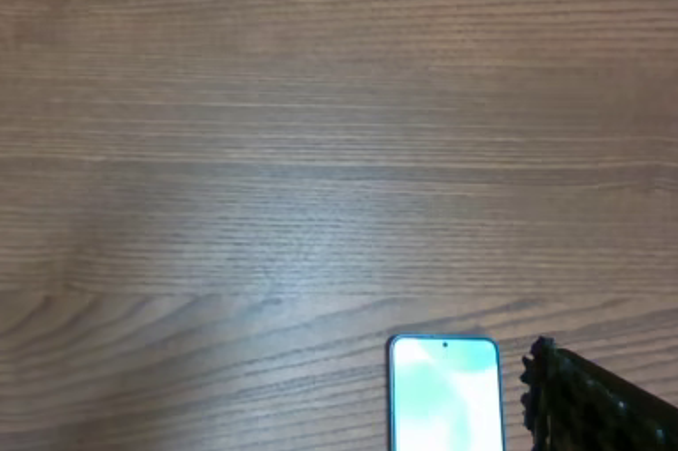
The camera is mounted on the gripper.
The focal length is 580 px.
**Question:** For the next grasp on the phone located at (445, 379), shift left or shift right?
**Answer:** right

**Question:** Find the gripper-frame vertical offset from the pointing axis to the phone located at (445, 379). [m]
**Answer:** down 0.218

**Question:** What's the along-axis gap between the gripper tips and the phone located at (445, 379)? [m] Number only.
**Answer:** 0.207

